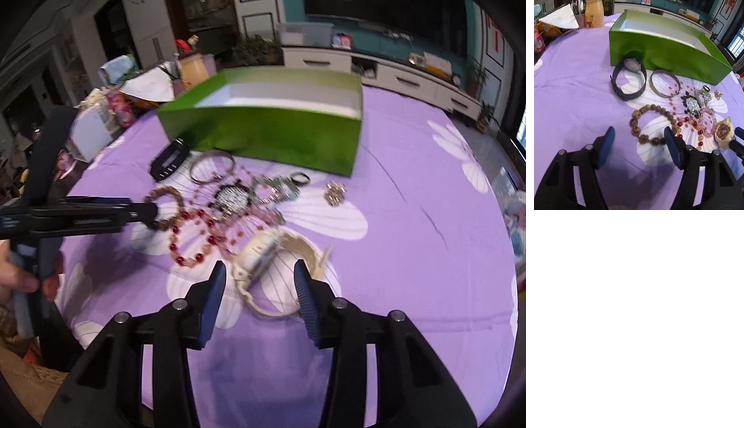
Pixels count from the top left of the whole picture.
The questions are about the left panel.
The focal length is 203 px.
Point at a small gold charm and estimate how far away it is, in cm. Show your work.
Position in the image: (335, 193)
Edges: (332, 206), (336, 182)
Size in pixels = sqrt((336 - 332)**2 + (206 - 182)**2) = 24 px
True size ~ 2.4 cm
Depth = focal length * true size / size in pixels = 203 * 2.4 / 24 = 20.3 cm
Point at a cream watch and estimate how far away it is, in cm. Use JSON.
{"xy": [263, 259], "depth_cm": 13.2}
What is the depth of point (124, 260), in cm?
18.4
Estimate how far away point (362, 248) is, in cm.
16.0
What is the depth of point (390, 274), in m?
0.141
